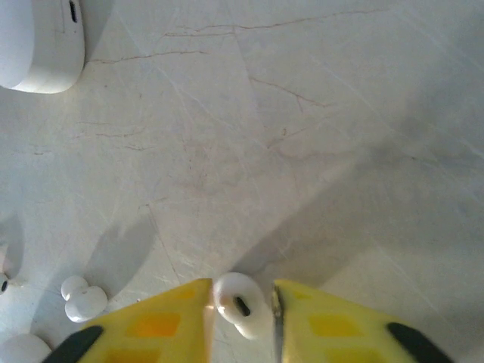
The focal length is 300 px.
**The tiny glossy white plastic earbud: how do the jaws need to move on all three axes to get there (millimetres)? Just the number. Use signs: + is right and up and forward.**
2, -13, 4

